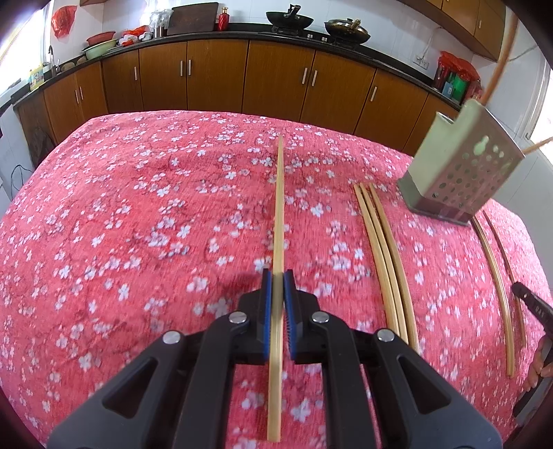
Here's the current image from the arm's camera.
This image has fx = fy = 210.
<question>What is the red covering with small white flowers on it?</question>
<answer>It is a floral tablecloth.</answer>
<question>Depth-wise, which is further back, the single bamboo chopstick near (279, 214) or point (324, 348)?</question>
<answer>single bamboo chopstick near (279, 214)</answer>
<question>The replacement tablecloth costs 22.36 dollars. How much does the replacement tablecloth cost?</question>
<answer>The replacement tablecloth costs 22.36 dollars.</answer>
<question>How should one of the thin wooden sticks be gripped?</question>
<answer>Gently, near its middle</answer>
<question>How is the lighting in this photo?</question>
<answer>Bright and fairly even</answer>
